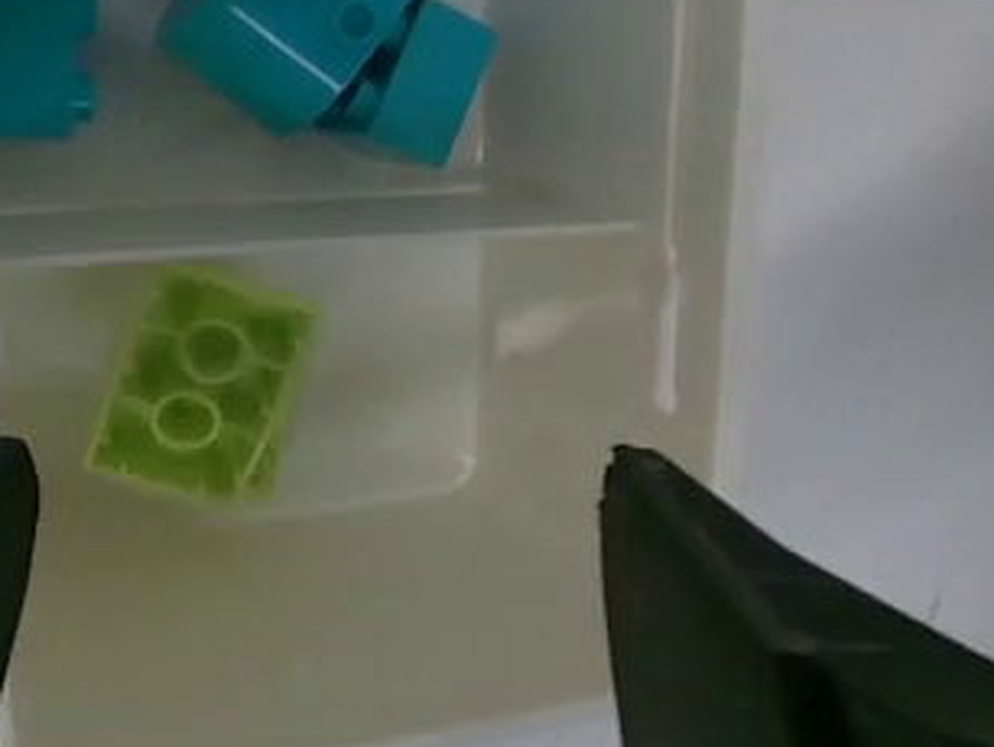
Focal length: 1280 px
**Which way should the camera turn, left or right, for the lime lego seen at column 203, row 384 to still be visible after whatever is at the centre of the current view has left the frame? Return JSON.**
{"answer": "left"}

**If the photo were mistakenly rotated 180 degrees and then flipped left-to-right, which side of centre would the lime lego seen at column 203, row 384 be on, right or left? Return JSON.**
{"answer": "left"}

